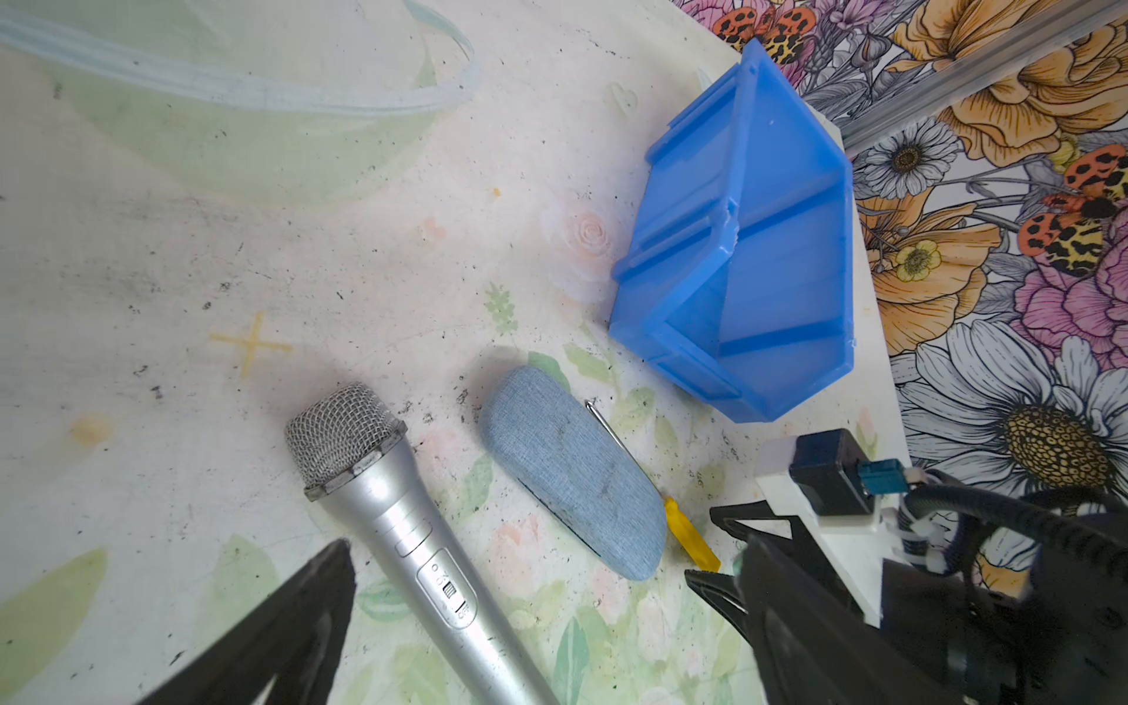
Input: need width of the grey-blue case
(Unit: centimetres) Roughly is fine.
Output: 6 centimetres
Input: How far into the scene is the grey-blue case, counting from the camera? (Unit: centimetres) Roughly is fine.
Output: 23 centimetres
